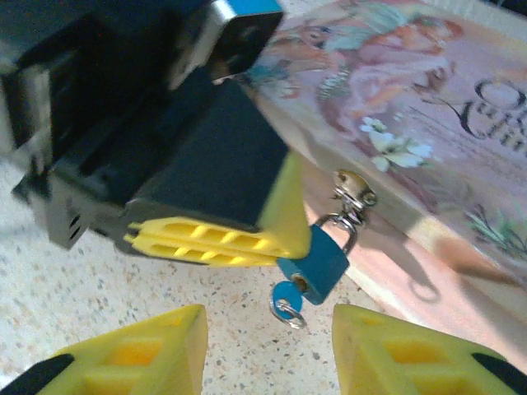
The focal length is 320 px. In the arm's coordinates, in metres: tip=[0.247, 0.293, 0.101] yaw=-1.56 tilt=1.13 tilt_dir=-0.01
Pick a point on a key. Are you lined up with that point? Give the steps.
Key: pixel (287, 295)
Going straight down, the gripper lands at: (260, 377)
Error right in the picture ≈ 0.008 m
Error up in the picture ≈ 0.016 m
Picture right, in the arm's axes = (cos(yaw), sin(yaw)) = (cos(-1.56), sin(-1.56)) = (0.011, -1.000)
Picture up, in the arm's axes = (-sin(yaw), cos(yaw)) = (1.000, 0.011)
Move = error right · picture right + error up · picture up = 0.008 · (0.011, -1.000) + 0.016 · (1.000, 0.011) = (0.016, -0.008) m
Target = tip + move = (0.247, 0.293) + (0.016, -0.008) = (0.263, 0.285) m
Length of the move = √(0.016² + (-0.008)²) = 0.018 m
Lined up (within 0.02 m)? 0.018 < 0.02, so yes
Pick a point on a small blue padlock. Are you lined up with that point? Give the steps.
Small blue padlock: pixel (323, 265)
Going straight down, the gripper lands at: (260, 377)
Error right in the picture ≈ 0.022 m
Error up in the picture ≈ 0.028 m
Picture right, in the arm's axes = (cos(yaw), sin(yaw)) = (cos(-1.56), sin(-1.56)) = (0.011, -1.000)
Picture up, in the arm's axes = (-sin(yaw), cos(yaw)) = (1.000, 0.011)
Move = error right · picture right + error up · picture up = 0.022 · (0.011, -1.000) + 0.028 · (1.000, 0.011) = (0.028, -0.022) m
Target = tip + move = (0.247, 0.293) + (0.028, -0.022) = (0.275, 0.271) m
Length of the move = √(0.028² + (-0.022)²) = 0.036 m
Lined up (within 0.02 m)? 0.036 ≥ 0.02, so no
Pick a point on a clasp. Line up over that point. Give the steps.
Clasp: pixel (354, 192)
Going straight down, the gripper lands at: (260, 377)
Error right in the picture ≈ 0.040 m
Error up in the picture ≈ 0.063 m
Picture right, in the arm's axes = (cos(yaw), sin(yaw)) = (cos(-1.56), sin(-1.56)) = (0.011, -1.000)
Picture up, in the arm's axes = (-sin(yaw), cos(yaw)) = (1.000, 0.011)
Move = error right · picture right + error up · picture up = 0.040 · (0.011, -1.000) + 0.063 · (1.000, 0.011) = (0.063, -0.039) m
Target = tip + move = (0.247, 0.293) + (0.063, -0.039) = (0.310, 0.254) m
Length of the move = √(0.063² + (-0.039)²) = 0.074 m
Lined up before the move (within 0.02 m)? 0.074 ≥ 0.02, so no
